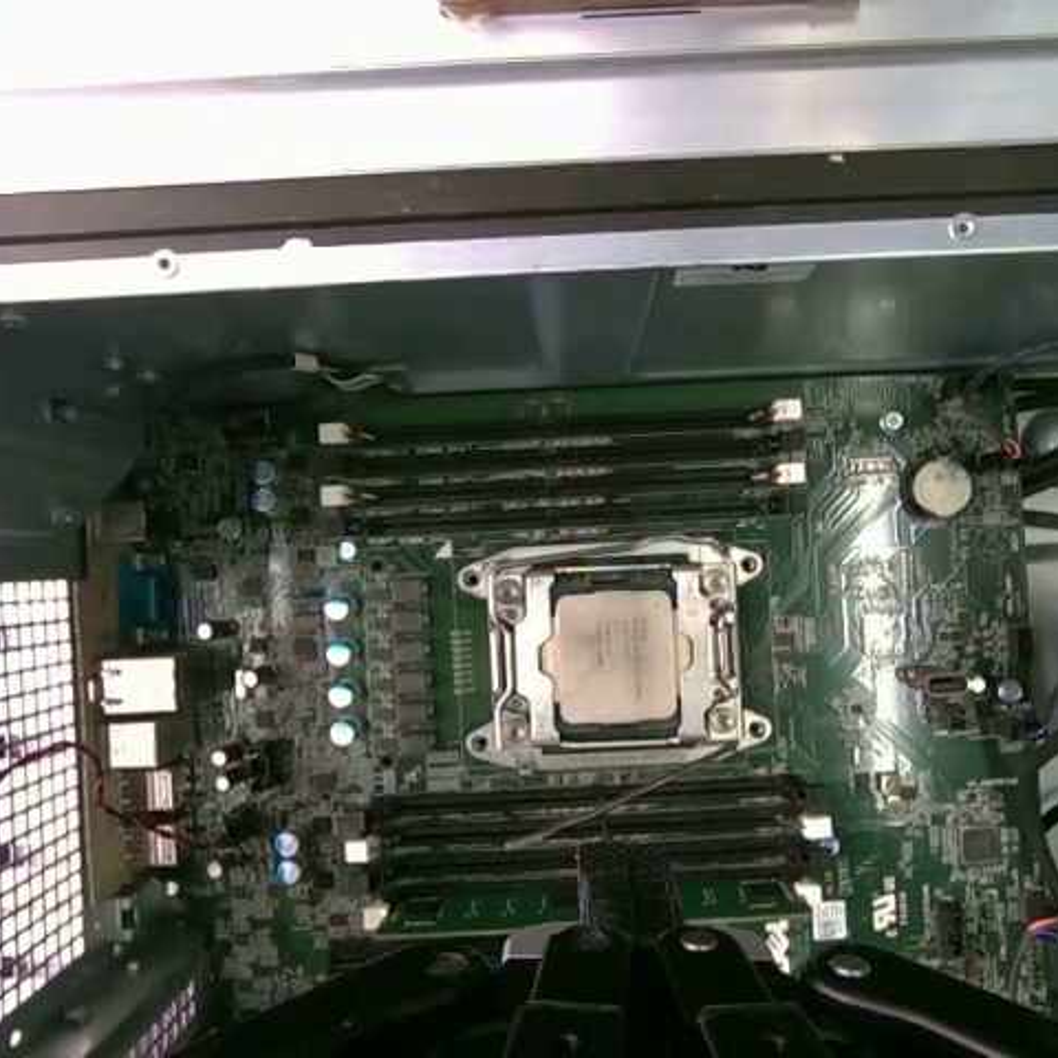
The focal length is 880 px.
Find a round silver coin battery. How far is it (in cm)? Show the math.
Pixel: (935, 488)
Endpoints: (902, 488), (973, 488)
Apparent size = 973 - 902 = 71 px
True size ≈ 2.4 cm
Distance = focal length × true size / apparent size = 880 × 2.4 / 71 = 29.7 cm
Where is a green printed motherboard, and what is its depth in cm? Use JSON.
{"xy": [865, 664], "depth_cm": 29.8}
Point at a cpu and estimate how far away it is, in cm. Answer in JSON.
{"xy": [616, 664], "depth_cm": 28.9}
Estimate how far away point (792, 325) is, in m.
0.234
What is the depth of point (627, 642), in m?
0.289
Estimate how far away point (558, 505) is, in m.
0.297
